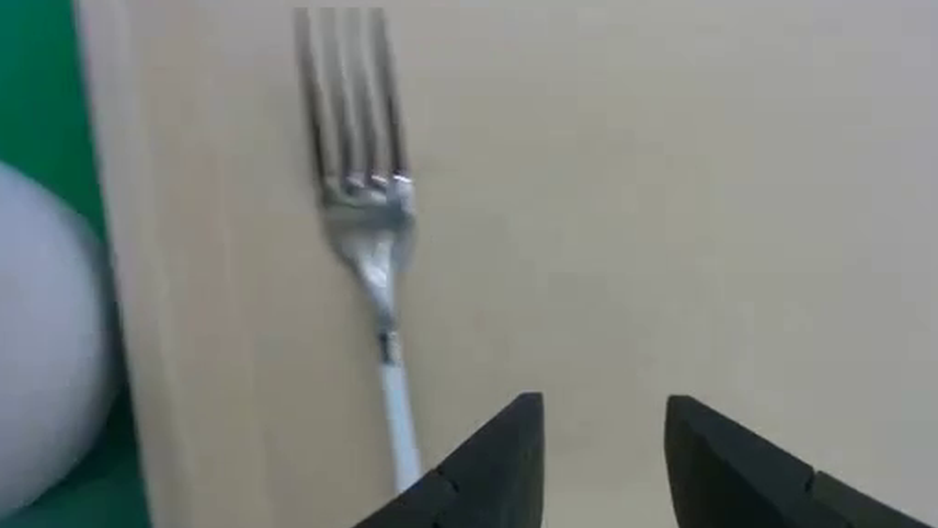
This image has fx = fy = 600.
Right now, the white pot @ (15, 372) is 138mm from the gripper tips.
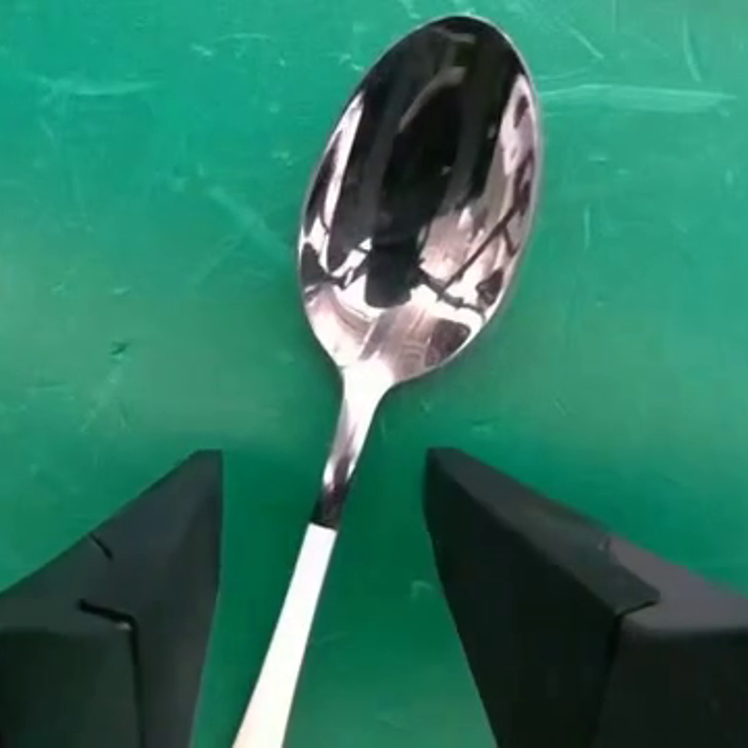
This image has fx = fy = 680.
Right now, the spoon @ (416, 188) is 48mm from the gripper tips.
